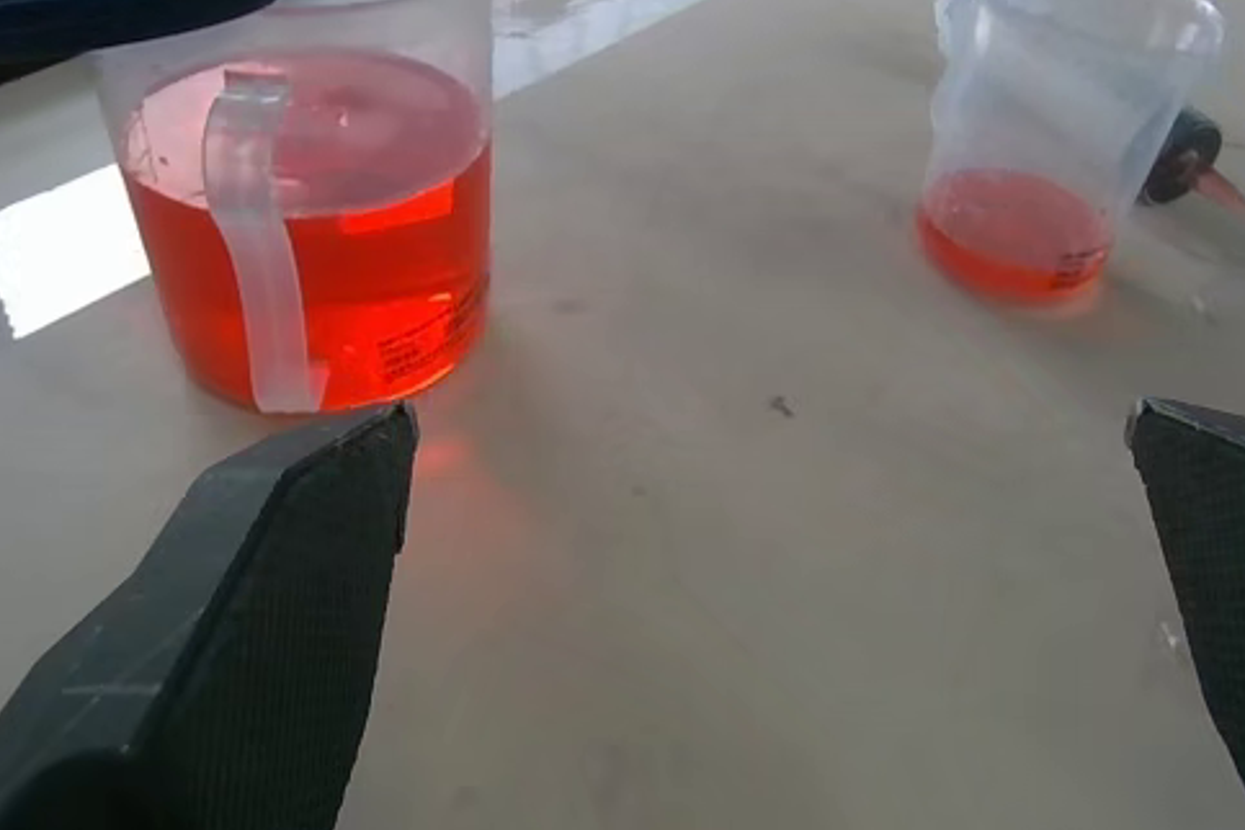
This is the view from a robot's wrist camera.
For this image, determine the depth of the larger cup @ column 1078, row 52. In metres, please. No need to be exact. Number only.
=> 0.26
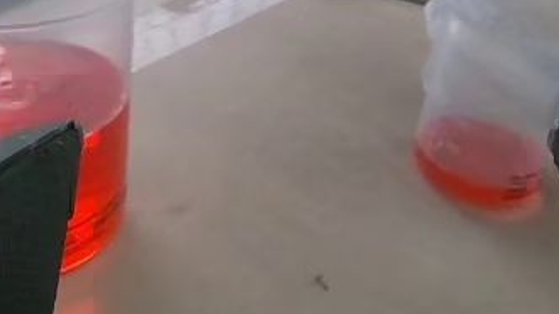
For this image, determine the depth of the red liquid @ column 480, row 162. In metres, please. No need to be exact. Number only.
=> 0.29
